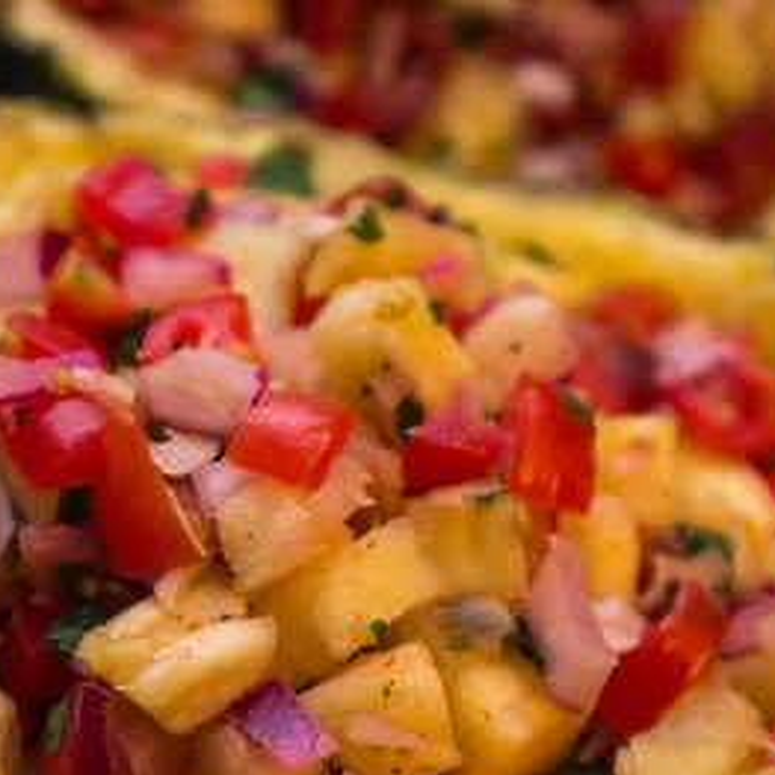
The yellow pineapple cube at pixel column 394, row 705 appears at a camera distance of 25 cm.
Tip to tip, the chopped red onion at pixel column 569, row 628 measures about 2 cm.
